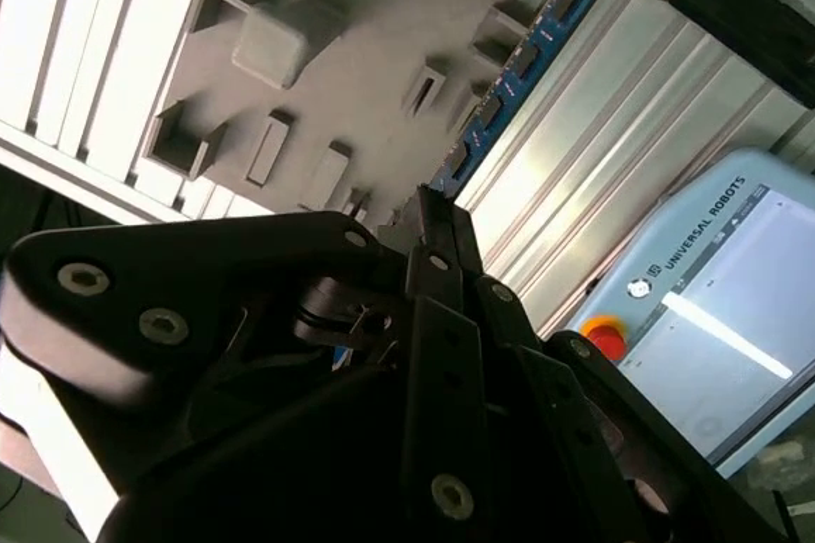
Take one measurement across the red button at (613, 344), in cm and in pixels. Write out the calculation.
Actual span ≈ 3.1 cm
Endpoints: (596, 327), (624, 356)
Span in the image = √((624 − 596)² + (356 − 327)²) = 40 px
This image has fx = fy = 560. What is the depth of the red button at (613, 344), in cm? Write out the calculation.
Depth = focal length × actual span / span in the image = 560 × 3.1 / 40 = 43.4 cm
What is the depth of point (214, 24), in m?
0.364
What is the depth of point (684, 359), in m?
0.458
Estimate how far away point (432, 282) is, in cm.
11.3
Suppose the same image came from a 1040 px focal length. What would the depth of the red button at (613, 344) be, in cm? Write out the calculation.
Depth = focal length × actual span / span in the image = 1040 × 3.1 / 40 = 80.6 cm
